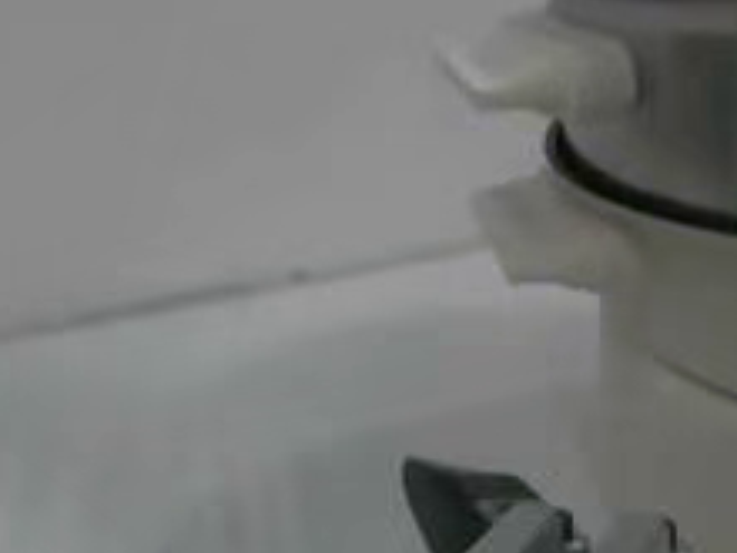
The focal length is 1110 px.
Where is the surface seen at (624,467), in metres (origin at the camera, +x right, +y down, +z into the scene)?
(0.085, 0.065, 0.414)

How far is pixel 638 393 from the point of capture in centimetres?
38.5

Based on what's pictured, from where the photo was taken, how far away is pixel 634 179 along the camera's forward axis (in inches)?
13.79

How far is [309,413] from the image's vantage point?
558mm

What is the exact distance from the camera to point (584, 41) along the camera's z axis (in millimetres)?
340

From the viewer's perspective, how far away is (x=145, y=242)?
27.63 inches

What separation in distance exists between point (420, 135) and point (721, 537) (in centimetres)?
39.5

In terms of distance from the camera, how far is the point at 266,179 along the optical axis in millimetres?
704

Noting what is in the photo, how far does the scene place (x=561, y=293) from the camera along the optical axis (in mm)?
649

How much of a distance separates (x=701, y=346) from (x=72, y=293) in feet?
1.505

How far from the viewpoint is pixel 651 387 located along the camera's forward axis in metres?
0.373

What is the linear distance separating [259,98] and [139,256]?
12.7cm

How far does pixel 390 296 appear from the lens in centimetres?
67.7

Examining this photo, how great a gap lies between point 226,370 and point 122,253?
13.7 centimetres

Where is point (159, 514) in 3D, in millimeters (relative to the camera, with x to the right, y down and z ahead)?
(-93, 106, 488)

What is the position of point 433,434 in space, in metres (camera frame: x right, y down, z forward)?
(0.026, 0.071, 0.524)
